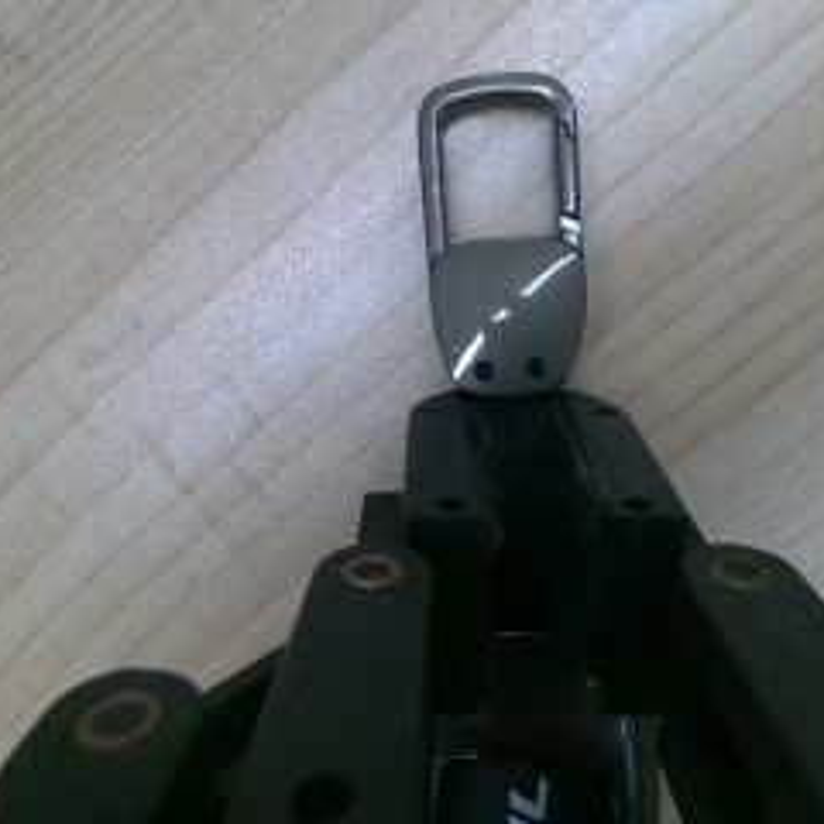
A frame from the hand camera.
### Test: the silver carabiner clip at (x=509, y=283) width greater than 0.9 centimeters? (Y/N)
Y

